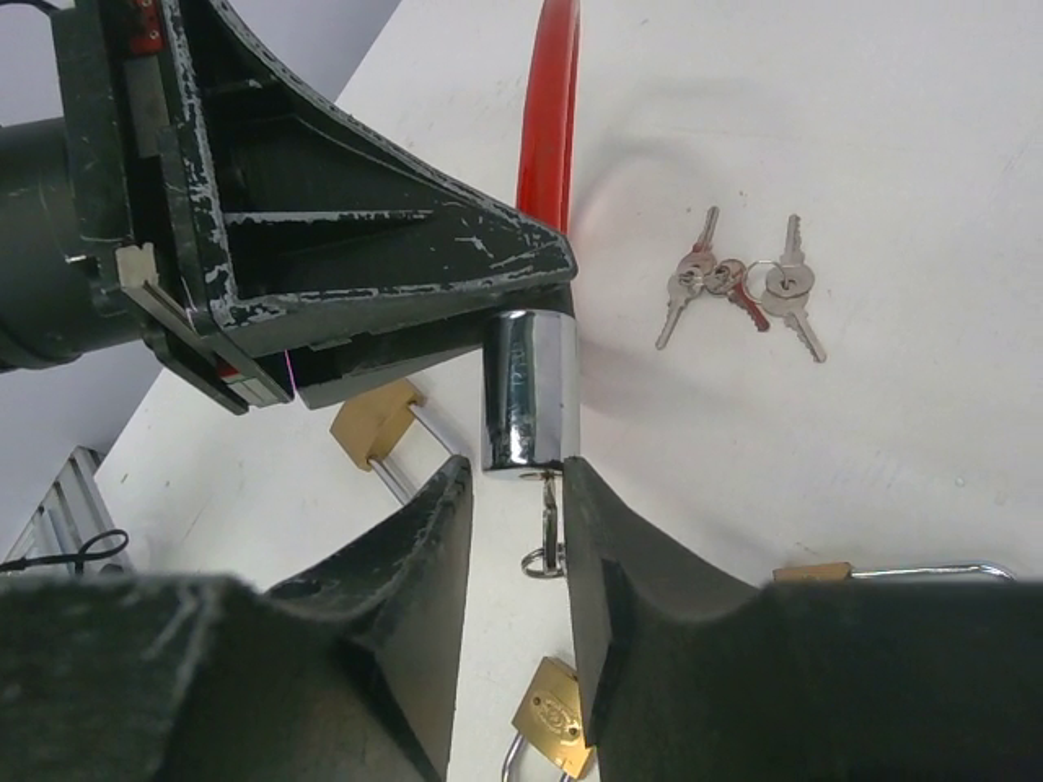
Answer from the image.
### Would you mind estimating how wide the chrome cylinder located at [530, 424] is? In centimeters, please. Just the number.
2.3

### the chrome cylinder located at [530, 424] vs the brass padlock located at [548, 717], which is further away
brass padlock

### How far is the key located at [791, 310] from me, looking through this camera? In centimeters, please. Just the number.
27.5

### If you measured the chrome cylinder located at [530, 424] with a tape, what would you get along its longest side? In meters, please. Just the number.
0.041

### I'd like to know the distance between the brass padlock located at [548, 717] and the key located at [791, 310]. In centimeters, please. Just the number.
19.9

